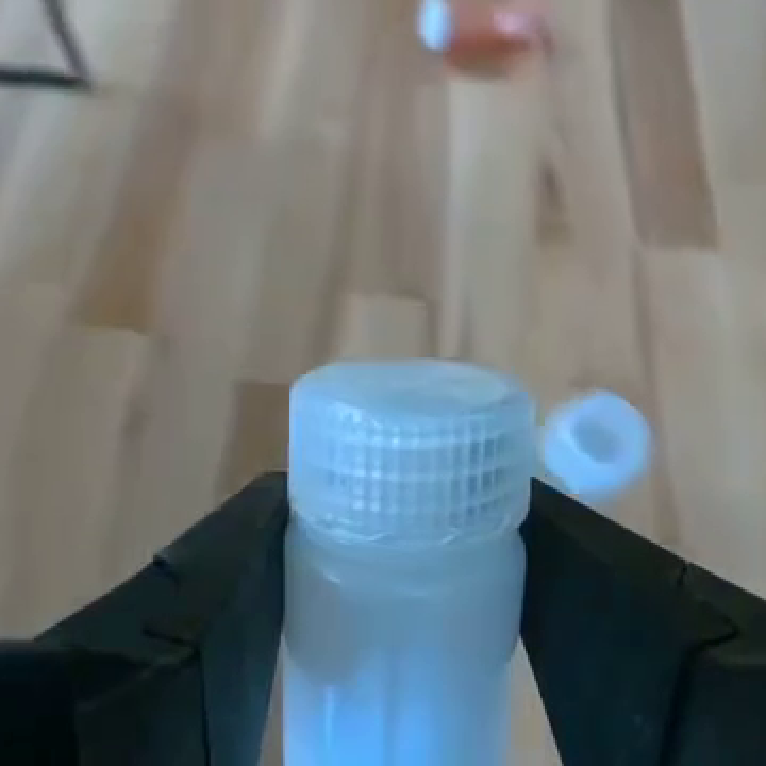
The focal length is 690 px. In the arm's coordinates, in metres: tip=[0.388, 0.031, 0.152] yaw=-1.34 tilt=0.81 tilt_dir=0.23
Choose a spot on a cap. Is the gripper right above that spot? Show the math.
Cap: at (409, 452)
Going straight down, the gripper lands at: (409, 509)
Gap right in the picture ≈ -0.001 m
Gap up in the picture ≈ -0.002 m
Picture right, in the arm's axes = (cos(yaw), sin(yaw)) = (cos(-1.34), sin(-1.34)) = (0.229, -0.973)
Picture up, in the arm's axes = (-sin(yaw), cos(yaw)) = (0.973, 0.229)
Move = gap right × picture right + gap up × picture up = -0.001 × (0.229, -0.973) + (-0.002) × (0.973, 0.229) = (-0.002, 0.001) m
Goal = tip + move = (0.388, 0.031) + (-0.002, 0.001) = (0.386, 0.032) m
Distance to move = √((-0.002)² + 0.001²) = 0.002 m
Lined up (within 0.02 m)? 0.002 < 0.02, so yes
